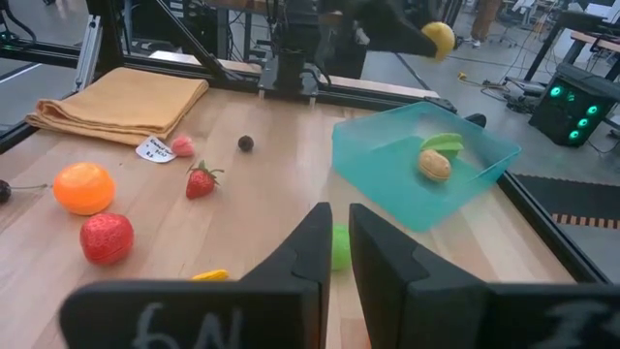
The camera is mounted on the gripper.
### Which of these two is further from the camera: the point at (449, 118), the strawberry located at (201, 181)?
point at (449, 118)

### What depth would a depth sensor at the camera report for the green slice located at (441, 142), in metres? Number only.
0.537

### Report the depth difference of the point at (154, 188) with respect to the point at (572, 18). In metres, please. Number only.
-2.625

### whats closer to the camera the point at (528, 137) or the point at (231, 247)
point at (231, 247)

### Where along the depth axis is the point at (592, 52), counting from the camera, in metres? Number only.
2.983

